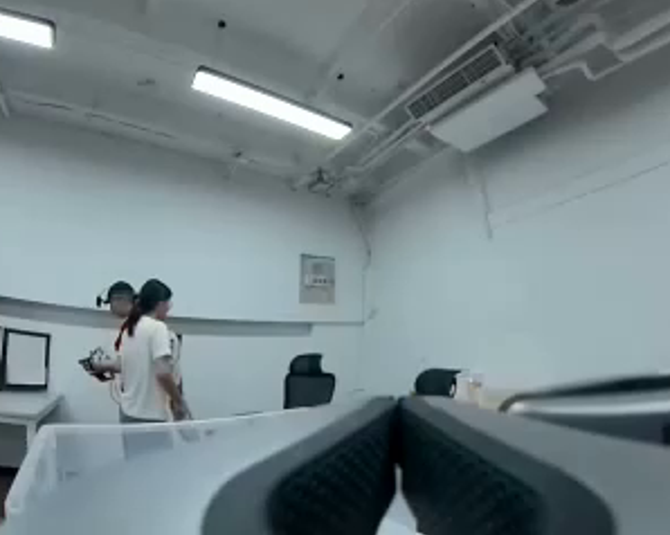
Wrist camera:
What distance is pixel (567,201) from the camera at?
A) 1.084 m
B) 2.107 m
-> B
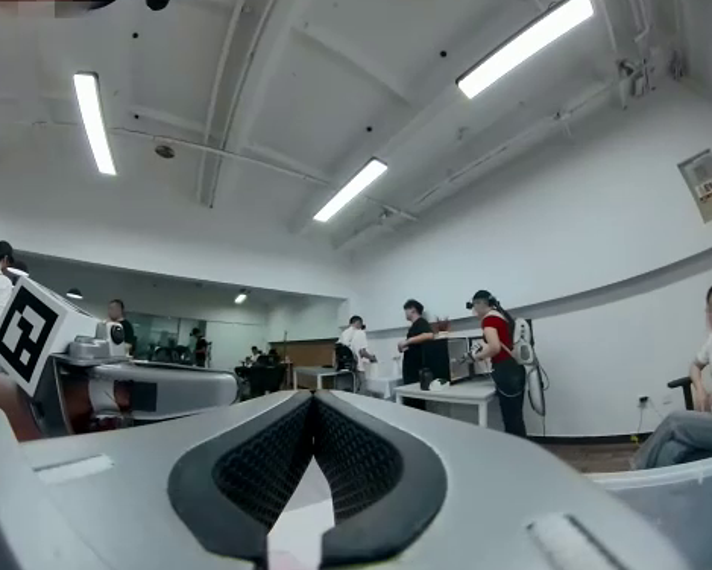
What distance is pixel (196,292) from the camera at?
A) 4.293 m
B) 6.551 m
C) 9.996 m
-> A
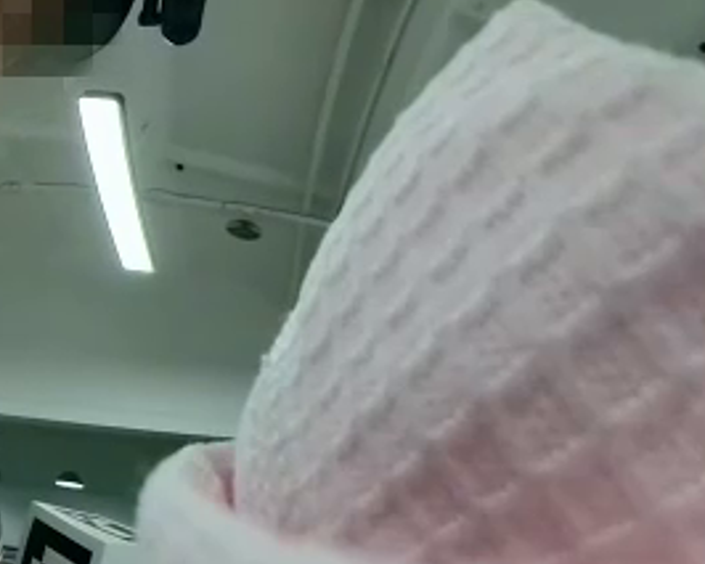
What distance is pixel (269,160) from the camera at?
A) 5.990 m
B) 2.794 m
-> B
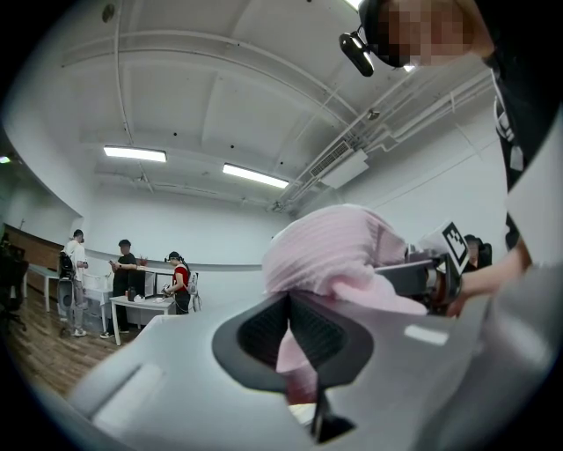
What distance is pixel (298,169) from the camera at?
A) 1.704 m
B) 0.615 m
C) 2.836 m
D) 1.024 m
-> C
